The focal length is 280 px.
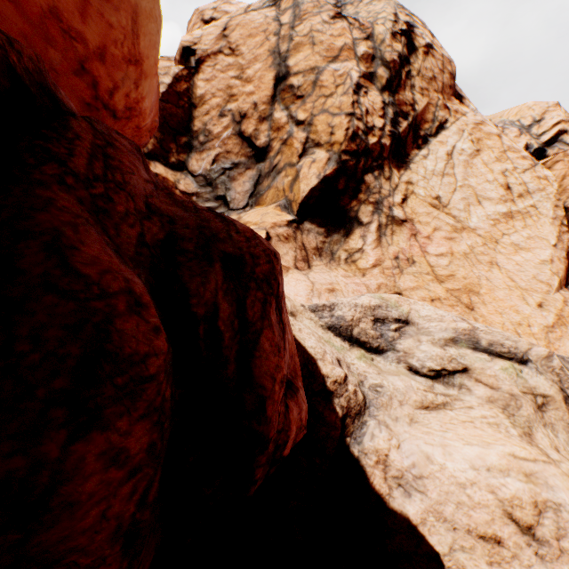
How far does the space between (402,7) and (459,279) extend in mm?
18262

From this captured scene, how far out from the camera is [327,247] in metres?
13.6

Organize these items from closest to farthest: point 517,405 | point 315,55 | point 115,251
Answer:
point 115,251 → point 517,405 → point 315,55

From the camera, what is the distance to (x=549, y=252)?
13.8 m

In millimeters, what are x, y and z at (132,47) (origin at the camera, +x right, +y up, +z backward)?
(-3038, 4720, -5668)

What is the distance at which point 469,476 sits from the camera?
4559 mm

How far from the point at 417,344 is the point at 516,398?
198 centimetres

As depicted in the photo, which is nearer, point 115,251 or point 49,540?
point 49,540

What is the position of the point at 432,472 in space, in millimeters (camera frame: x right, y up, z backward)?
(2520, -3201, -4844)

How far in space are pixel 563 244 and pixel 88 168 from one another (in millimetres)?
20442

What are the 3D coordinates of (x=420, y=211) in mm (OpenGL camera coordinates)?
(6929, 3748, -14539)

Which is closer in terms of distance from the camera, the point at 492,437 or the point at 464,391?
the point at 492,437

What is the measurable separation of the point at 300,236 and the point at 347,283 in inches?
125

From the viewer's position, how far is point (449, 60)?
60.4ft

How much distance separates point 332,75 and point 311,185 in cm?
658

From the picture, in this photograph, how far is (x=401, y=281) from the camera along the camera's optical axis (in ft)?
39.5

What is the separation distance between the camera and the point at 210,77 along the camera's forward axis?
55.4 ft

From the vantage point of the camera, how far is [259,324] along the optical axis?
9.31ft

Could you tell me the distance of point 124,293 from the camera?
5.15 ft

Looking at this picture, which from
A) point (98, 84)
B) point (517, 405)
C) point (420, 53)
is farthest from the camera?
point (420, 53)

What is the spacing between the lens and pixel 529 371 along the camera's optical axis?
19.1 feet

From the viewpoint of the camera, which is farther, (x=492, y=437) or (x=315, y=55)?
(x=315, y=55)

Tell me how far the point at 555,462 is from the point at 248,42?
2213 cm
